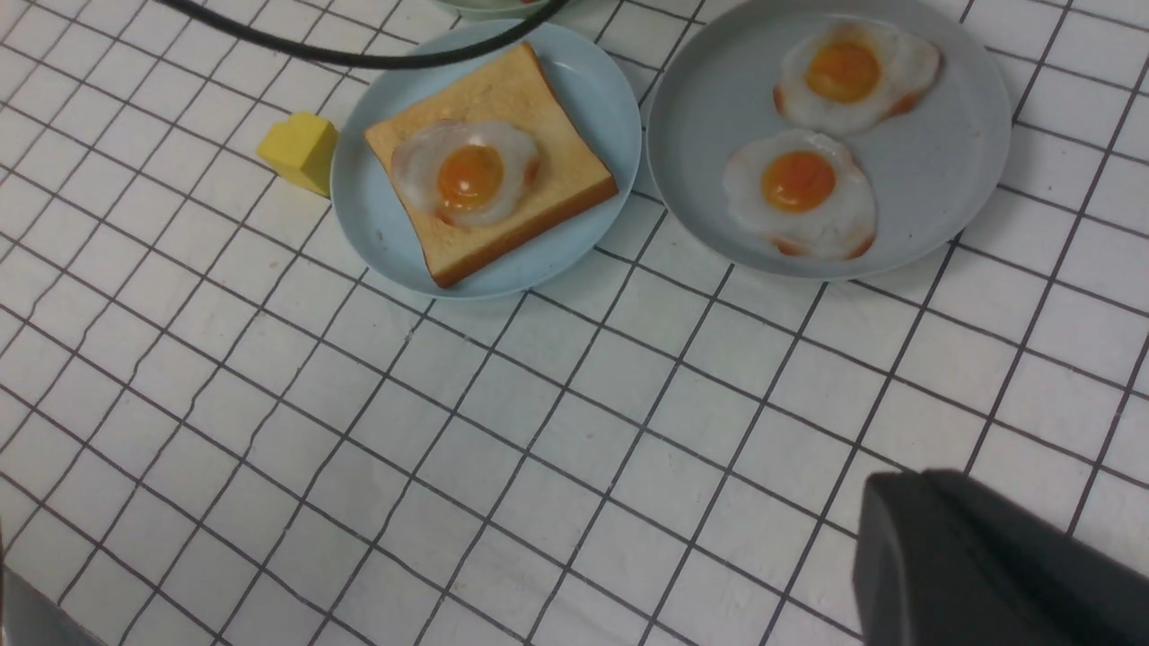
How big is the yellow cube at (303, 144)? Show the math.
Physical size ≈ 4.3 cm
Edges: (290, 181), (315, 115)
Size in the image = √((315 - 290)² + (181 - 115)²) = 71 px
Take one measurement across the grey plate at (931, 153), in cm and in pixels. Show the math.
Physical size ≈ 18.6 cm
Edges: (647, 139), (1008, 139)
Size in the image = 1008 - 647 = 361 px
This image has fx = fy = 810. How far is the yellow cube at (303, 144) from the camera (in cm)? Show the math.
Depth = focal length · physical size / size in the image = 810 · 4.3 / 71 = 49.1 cm
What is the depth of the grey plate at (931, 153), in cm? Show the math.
Depth = focal length · physical size / size in the image = 810 · 18.6 / 361 = 41.7 cm
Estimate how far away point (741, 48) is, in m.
0.481
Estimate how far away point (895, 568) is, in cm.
8.9
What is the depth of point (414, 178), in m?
0.472
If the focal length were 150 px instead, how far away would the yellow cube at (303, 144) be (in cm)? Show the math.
Depth = focal length · physical size / size in the image = 150 · 4.3 / 71 = 9.1 cm
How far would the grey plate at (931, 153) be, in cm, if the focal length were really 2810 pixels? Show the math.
Depth = focal length · physical size / size in the image = 2810 · 18.6 / 361 = 144.8 cm
